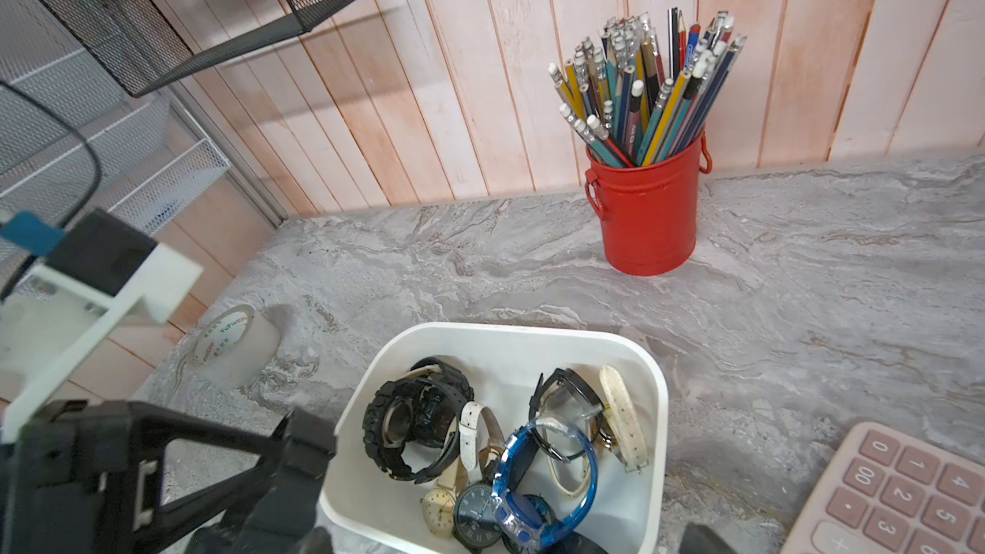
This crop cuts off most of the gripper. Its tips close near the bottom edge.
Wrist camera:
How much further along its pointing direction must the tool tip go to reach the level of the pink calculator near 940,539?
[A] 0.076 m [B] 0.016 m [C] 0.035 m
[A]
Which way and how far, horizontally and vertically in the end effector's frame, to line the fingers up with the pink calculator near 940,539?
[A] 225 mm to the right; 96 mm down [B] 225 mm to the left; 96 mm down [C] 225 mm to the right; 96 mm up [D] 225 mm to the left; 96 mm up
[A]
